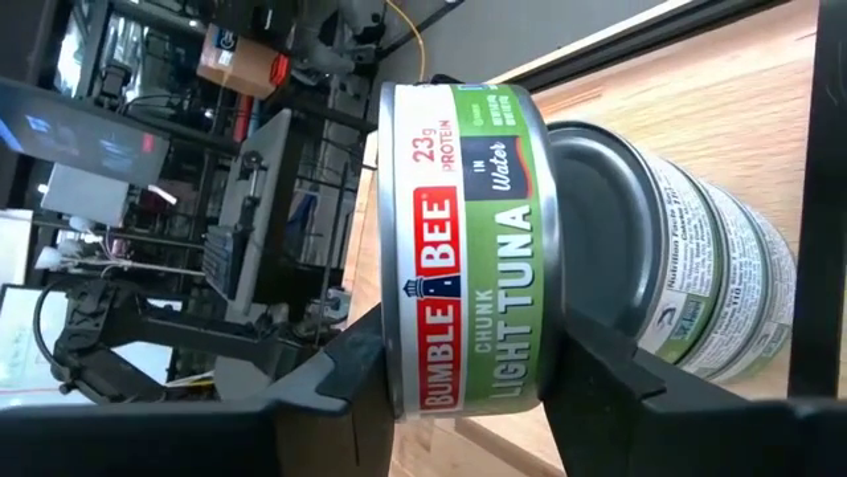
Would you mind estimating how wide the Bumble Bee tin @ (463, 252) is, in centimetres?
Just about 3.2 centimetres.
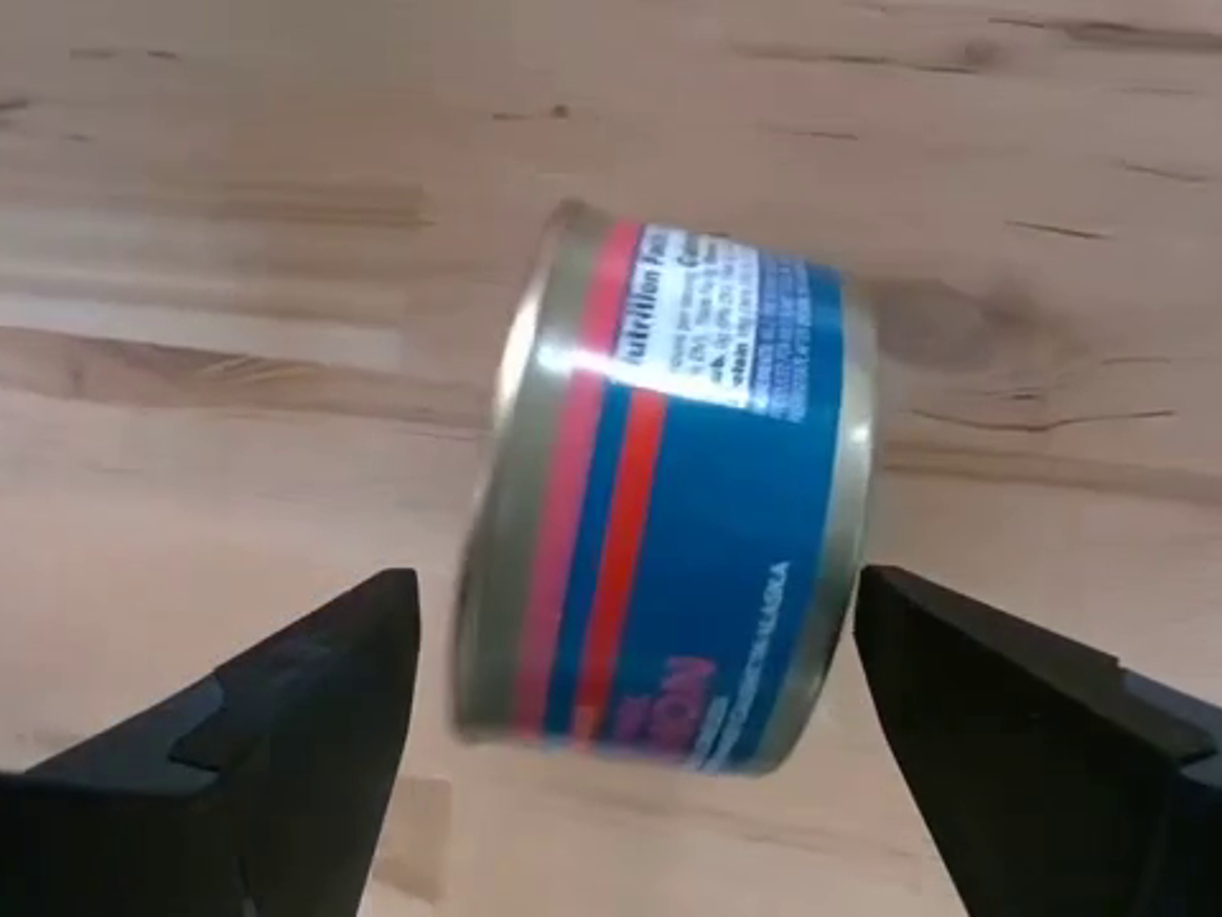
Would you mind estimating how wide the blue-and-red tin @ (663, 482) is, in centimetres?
Just about 4.2 centimetres.
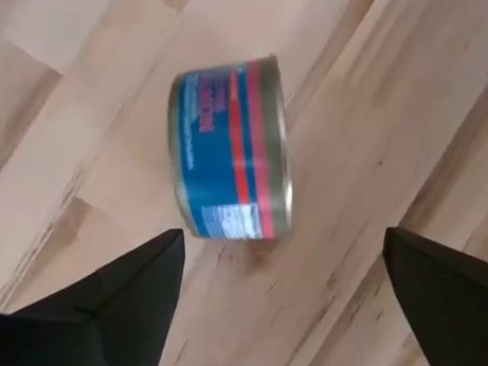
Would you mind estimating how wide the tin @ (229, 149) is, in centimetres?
Just about 4.3 centimetres.
